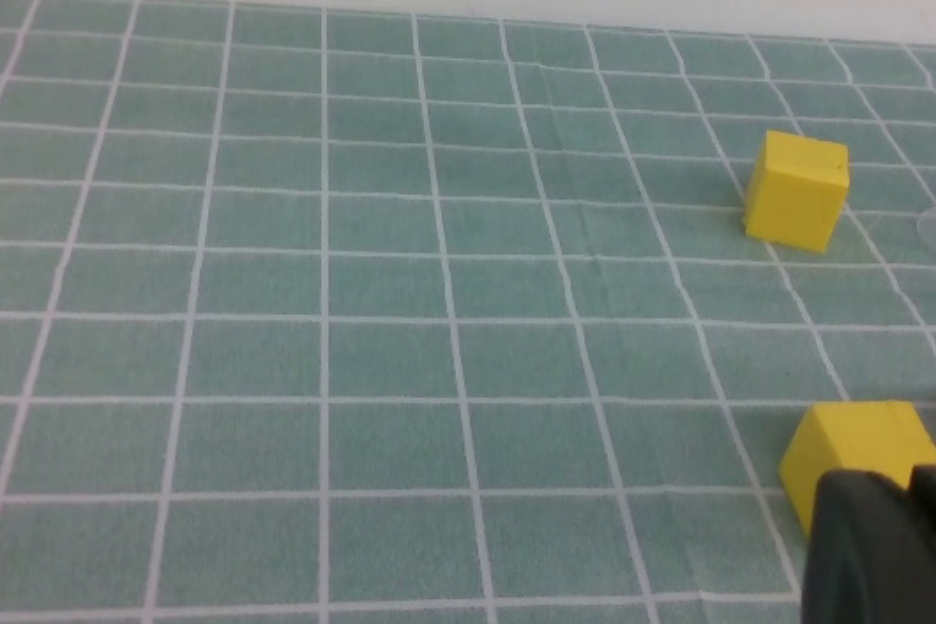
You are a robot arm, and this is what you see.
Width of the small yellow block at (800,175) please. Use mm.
40
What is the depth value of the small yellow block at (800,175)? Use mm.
462
